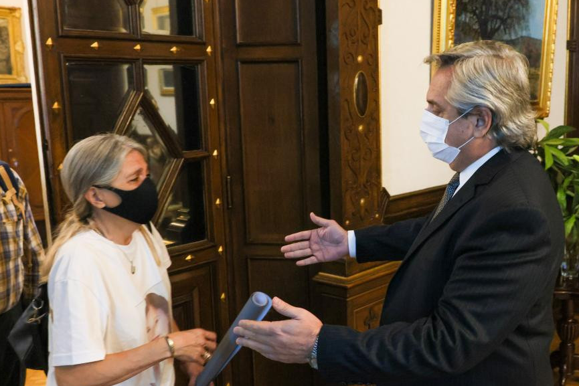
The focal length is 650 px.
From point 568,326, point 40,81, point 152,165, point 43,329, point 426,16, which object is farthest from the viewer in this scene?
point 568,326

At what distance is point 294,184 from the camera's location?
9.54ft

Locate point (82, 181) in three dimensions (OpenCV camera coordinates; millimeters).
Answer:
(-578, -32, 1825)

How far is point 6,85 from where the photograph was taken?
701 cm

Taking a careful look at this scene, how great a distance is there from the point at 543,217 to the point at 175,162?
1.61 m

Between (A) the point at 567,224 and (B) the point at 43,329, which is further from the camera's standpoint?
(A) the point at 567,224

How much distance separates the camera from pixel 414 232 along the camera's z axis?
2.11 metres

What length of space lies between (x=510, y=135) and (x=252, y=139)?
1.49 m

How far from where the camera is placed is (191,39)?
267 centimetres

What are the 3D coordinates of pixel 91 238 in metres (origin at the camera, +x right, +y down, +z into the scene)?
(-0.54, 0.12, 1.77)

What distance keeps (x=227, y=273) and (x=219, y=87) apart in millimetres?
829

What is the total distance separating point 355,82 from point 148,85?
0.84 meters

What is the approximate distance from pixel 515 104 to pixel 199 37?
151cm

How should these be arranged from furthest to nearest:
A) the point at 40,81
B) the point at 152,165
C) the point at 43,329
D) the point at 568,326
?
the point at 568,326 → the point at 152,165 → the point at 40,81 → the point at 43,329

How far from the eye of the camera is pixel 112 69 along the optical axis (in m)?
2.44

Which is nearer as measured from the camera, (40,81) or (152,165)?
(40,81)

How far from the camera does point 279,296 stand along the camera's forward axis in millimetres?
2997

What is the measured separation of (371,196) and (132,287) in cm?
138

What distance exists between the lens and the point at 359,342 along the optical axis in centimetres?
153

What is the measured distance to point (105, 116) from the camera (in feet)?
7.95

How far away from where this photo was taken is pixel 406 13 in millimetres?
3175

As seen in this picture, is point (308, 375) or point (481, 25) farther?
point (481, 25)

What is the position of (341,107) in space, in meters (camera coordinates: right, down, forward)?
(0.21, -0.35, 2.70)
